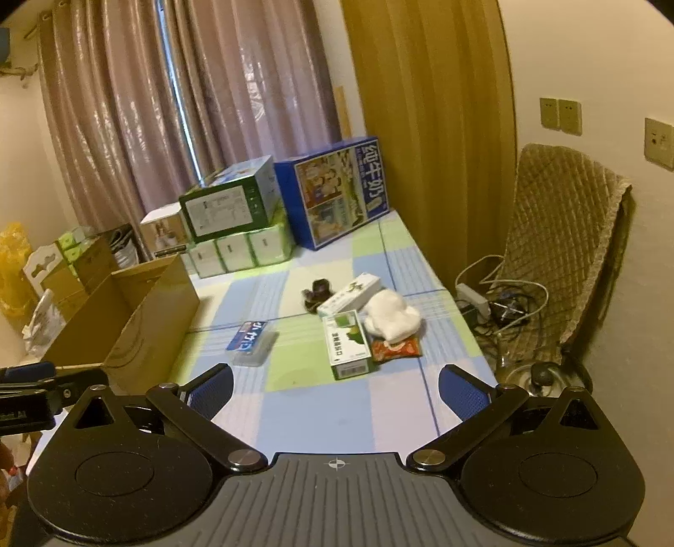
Input: If the wrist camera were rolled a half turn about its viewing axis before the shot, which side of the red packet at <396, 349> would the blue tissue pack appear on, left or right?
(A) left (B) right
Output: (B)
Input: Would a gripper entering from the left border of the photo reach the open cardboard box at <139, 320> sooner than one entering from the right border?
(A) yes (B) no
Output: (A)
Input: Which way does the open cardboard box at <139, 320> travel if it's shoved outward, away from the photo's middle, right or left?
(A) left (B) right
Output: (A)
Input: If the red packet at <396, 349> should be pushed away from the blue tissue pack, do the fingers go on its left or right side in the camera image?
(A) left (B) right
Output: (A)
